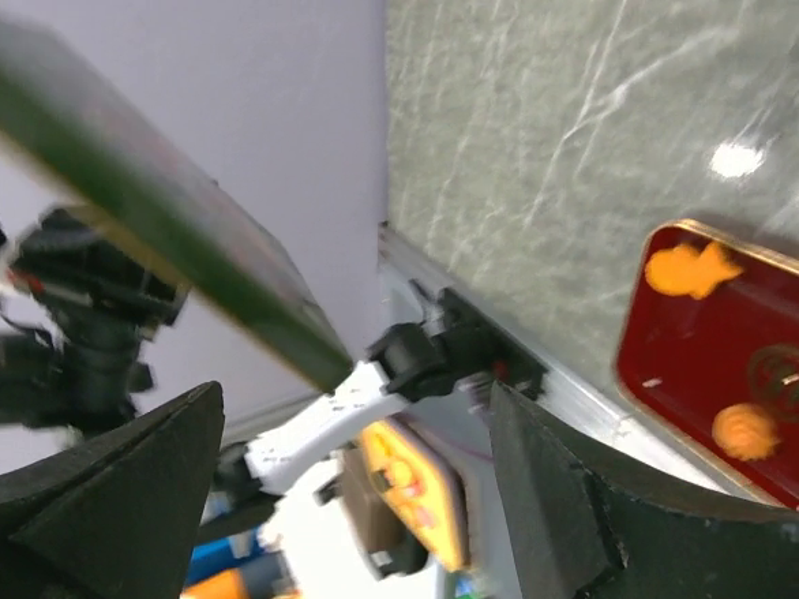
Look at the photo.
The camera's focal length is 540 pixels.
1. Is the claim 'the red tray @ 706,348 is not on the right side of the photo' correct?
No.
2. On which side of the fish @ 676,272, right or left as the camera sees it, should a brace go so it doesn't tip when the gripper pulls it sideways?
Left.
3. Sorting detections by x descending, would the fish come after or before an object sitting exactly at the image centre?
Before.
